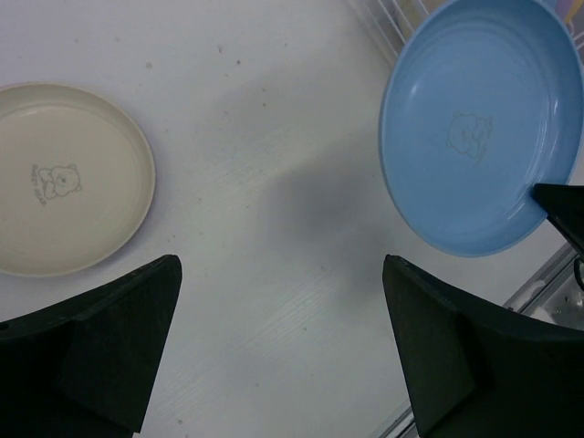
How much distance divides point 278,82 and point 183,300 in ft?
0.99

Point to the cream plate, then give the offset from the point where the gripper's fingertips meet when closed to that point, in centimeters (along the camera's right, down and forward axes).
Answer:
[64, 178], offset (-24.6, -6.6, 23.7)

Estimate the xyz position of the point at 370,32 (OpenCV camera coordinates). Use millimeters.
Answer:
(110, -278, 513)

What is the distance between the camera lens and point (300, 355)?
44.0cm

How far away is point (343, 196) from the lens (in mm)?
476

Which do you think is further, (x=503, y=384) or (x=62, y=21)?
(x=62, y=21)

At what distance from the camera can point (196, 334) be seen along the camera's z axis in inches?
16.18

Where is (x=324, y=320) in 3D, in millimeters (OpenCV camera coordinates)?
(38, 123, 453)

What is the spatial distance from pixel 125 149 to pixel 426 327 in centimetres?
40.1

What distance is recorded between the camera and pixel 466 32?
26.6 centimetres

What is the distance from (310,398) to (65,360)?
414 millimetres

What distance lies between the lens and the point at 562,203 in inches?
11.87

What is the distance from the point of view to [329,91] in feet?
1.60

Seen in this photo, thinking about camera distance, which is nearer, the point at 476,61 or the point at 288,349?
the point at 476,61

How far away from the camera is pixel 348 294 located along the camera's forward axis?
0.47m

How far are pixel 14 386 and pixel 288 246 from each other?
0.39 metres

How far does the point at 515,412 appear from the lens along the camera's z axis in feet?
0.21
